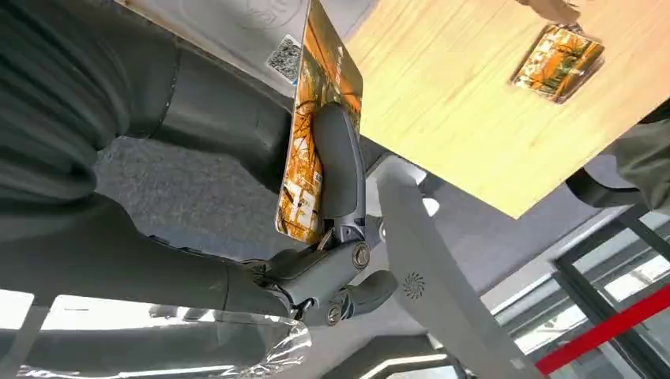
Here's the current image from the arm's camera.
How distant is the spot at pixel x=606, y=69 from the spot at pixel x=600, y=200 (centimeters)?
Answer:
54.0 centimetres
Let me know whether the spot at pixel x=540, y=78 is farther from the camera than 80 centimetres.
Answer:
no
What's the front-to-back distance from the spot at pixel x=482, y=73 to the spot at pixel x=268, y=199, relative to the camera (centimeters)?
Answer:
111.1 centimetres
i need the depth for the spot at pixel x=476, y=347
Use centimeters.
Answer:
100.9 centimetres
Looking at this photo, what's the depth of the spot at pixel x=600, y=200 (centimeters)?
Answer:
76.4 centimetres
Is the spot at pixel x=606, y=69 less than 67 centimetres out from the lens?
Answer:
yes
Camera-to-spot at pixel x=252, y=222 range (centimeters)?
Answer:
147.5 centimetres
